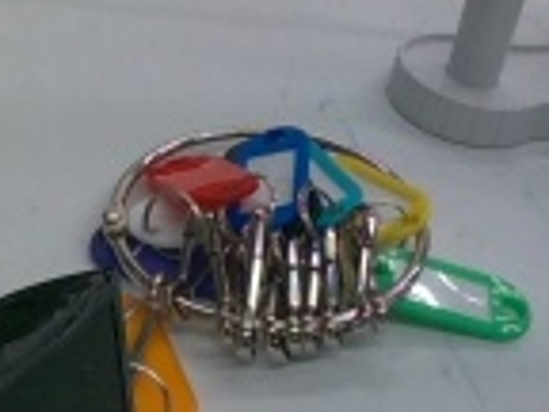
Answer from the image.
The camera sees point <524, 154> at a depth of 29.6 centimeters.
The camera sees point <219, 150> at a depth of 26.6 centimeters.
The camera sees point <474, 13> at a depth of 28.9 centimeters.
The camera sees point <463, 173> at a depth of 28.0 centimeters.
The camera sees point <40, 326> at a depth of 7.9 centimeters.
